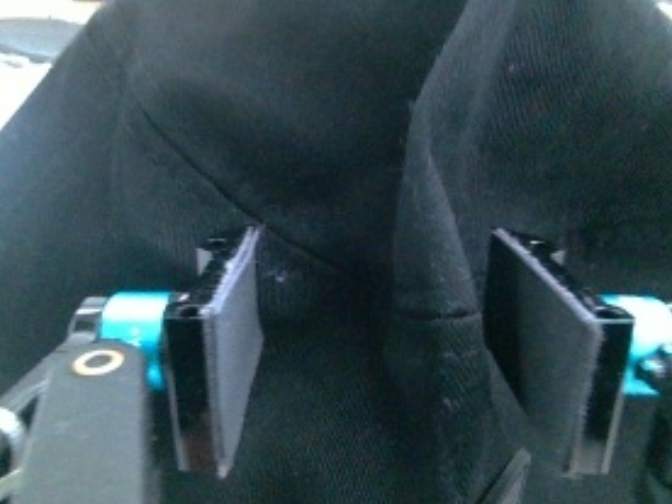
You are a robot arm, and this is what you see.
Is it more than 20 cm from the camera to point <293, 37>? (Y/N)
N.
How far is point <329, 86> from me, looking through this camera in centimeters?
12.8 cm.
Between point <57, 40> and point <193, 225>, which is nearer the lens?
Point <193, 225>.
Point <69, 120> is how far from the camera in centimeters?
12.5 cm.
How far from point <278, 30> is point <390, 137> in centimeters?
3.8 cm.
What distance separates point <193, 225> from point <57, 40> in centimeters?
116.5 cm.
